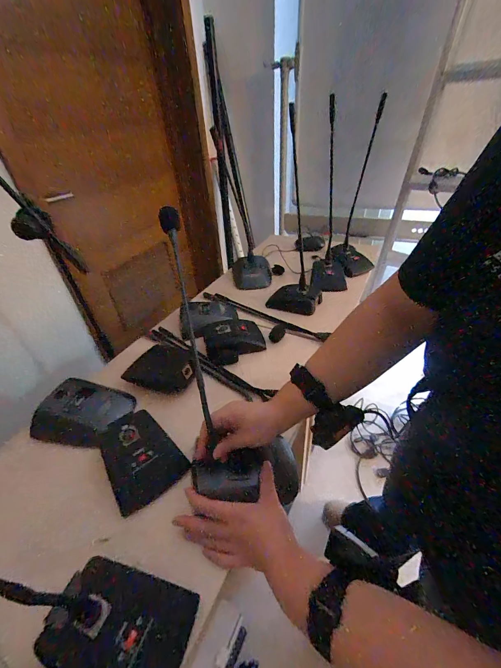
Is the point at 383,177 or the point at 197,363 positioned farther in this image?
the point at 383,177

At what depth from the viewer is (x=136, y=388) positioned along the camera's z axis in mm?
555

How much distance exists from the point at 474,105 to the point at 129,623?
1.69 metres

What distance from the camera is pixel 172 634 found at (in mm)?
284

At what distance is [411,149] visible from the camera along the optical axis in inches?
44.92

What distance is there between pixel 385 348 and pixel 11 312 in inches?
40.27

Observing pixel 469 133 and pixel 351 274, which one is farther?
pixel 469 133

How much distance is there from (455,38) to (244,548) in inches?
58.57

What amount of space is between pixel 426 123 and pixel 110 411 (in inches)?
56.02

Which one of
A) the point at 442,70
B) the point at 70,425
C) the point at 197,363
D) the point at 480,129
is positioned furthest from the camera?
the point at 480,129

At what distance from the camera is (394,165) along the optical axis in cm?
121.3

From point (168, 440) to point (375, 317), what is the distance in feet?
1.17

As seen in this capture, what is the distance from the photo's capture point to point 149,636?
0.918 feet

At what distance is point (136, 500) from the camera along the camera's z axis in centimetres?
39.9

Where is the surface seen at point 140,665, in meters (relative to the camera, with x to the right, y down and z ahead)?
(-0.101, 0.305, 0.263)

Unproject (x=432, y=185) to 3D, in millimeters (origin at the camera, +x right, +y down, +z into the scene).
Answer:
(696, -570, 1094)

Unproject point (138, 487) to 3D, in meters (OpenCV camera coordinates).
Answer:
(-0.159, 0.219, 0.406)

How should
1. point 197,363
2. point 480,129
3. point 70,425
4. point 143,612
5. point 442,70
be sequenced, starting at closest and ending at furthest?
point 143,612, point 70,425, point 197,363, point 442,70, point 480,129

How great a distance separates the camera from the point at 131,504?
396 mm

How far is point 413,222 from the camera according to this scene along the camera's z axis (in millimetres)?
1369

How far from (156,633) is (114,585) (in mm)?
64

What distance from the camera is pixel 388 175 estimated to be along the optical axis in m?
1.25

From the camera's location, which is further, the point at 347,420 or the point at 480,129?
the point at 480,129
